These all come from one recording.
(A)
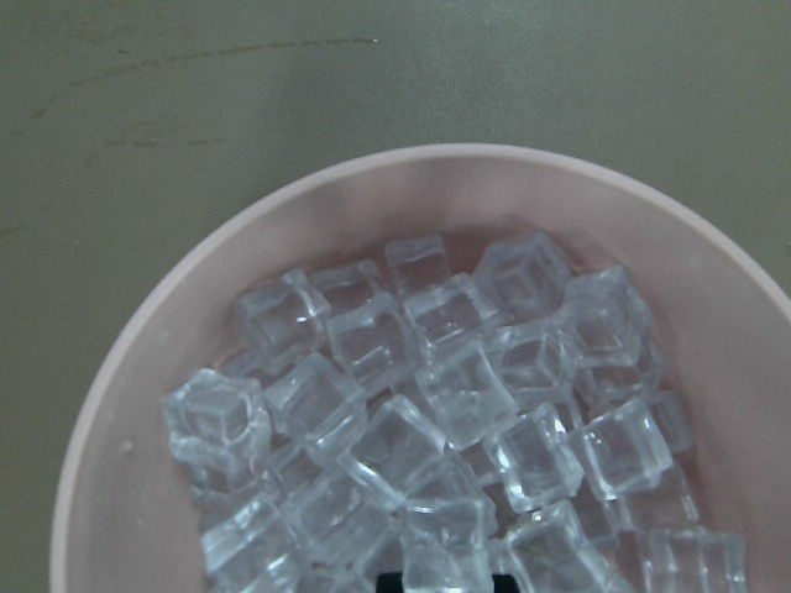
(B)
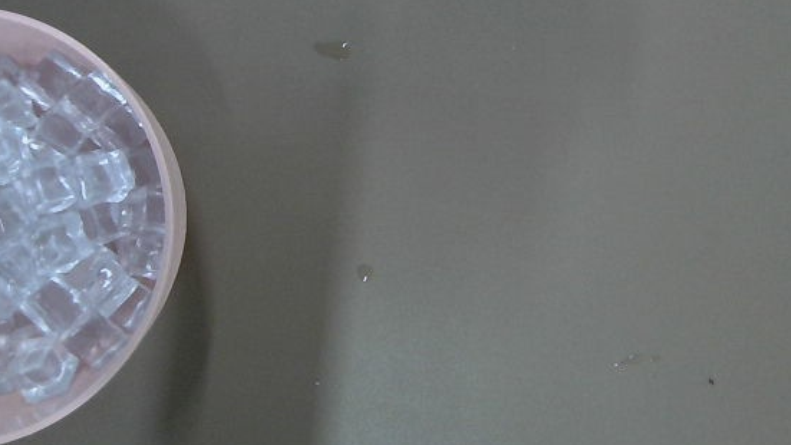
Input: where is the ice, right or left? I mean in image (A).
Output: right
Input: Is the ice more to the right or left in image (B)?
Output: left
